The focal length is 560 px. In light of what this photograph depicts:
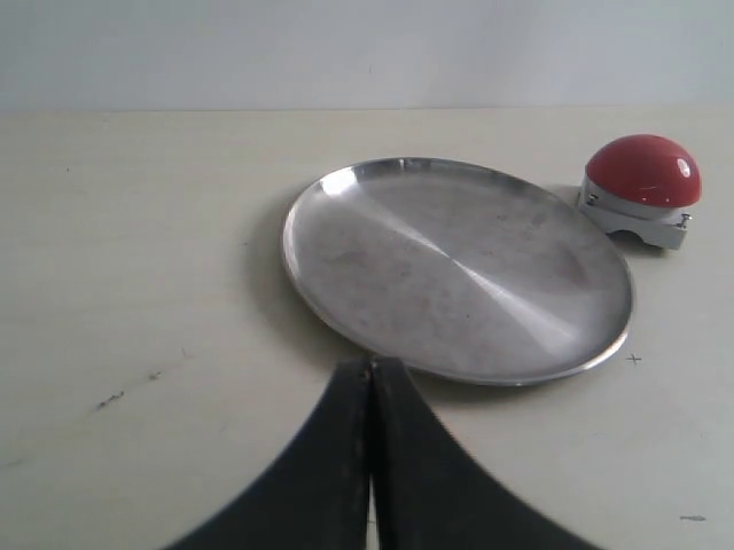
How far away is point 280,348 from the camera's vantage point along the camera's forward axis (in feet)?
1.122

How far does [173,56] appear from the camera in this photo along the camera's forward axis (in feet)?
1.795

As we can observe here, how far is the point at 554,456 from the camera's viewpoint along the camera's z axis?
0.305 metres

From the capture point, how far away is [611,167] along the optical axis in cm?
47.2

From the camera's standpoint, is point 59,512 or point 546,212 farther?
point 546,212

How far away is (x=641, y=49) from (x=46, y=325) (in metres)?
0.681

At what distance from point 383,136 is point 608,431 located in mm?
363

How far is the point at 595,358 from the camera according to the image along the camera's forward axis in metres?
0.346

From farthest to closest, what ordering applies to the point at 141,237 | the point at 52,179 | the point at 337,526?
the point at 52,179 → the point at 141,237 → the point at 337,526

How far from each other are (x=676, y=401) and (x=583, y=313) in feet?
0.252

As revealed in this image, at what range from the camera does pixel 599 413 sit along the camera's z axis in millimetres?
331

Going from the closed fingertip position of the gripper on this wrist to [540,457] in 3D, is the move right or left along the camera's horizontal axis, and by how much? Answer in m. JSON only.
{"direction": "right", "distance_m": 0.092}

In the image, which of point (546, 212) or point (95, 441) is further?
point (546, 212)

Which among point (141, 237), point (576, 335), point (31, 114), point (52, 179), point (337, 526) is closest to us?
point (337, 526)

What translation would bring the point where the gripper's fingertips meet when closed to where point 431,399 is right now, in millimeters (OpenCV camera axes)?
(37, 54, 206)

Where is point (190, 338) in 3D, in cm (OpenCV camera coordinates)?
(-10.5, 5.4, 34.1)

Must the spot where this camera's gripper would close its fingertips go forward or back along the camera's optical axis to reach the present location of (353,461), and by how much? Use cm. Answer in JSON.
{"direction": "back", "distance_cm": 4.1}

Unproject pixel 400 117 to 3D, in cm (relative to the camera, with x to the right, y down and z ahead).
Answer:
(4.0, -14.7, 62.7)

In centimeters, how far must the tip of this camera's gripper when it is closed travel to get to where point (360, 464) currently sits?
4.0

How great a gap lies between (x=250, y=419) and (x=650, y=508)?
209mm

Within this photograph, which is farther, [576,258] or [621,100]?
[621,100]

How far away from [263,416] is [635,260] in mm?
324

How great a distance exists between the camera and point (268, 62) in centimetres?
57.4

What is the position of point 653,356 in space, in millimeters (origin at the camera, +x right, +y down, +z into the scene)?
(189, 70, 374)

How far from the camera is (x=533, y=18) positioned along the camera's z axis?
61.8cm

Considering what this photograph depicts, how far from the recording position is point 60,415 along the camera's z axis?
29.1cm
